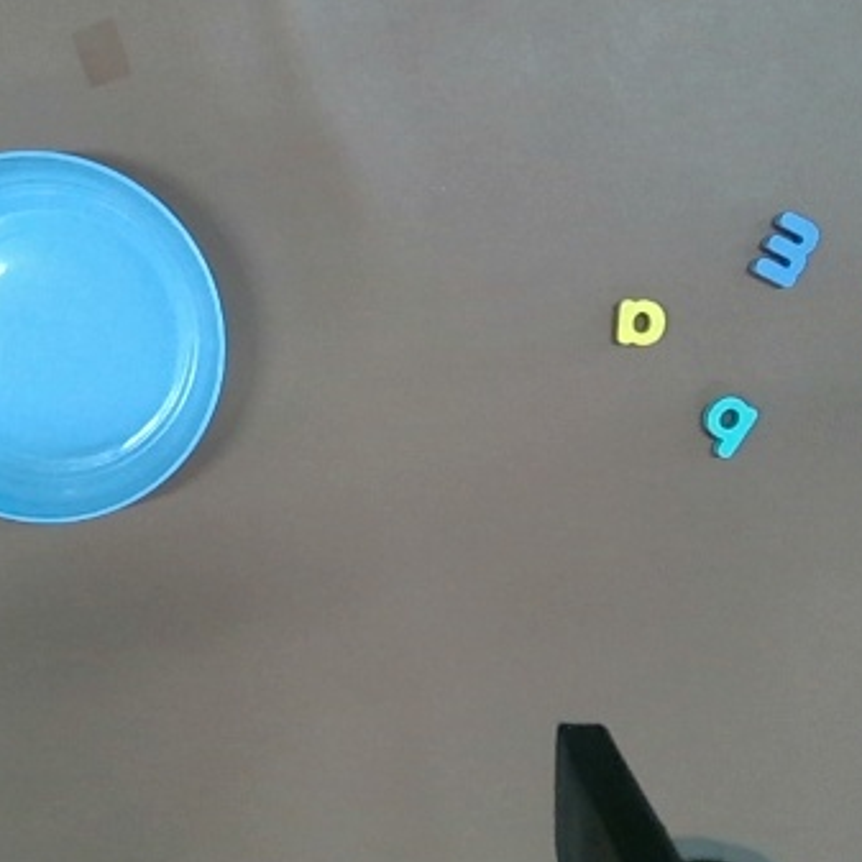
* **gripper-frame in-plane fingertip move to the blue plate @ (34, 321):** left 0.152 metres and up 0.057 metres
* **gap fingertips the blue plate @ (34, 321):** 0.415 metres
